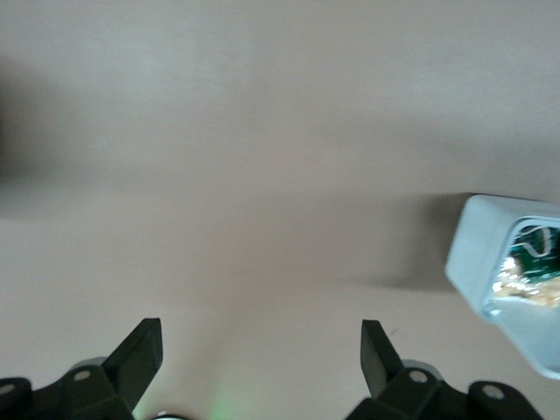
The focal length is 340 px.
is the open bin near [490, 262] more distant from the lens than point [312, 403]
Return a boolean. false
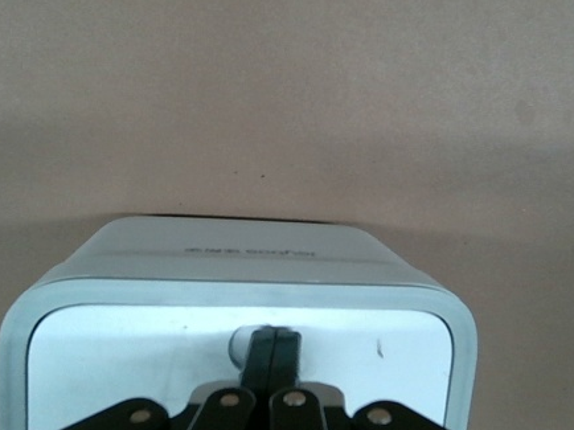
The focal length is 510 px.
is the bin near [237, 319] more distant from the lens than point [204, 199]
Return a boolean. false
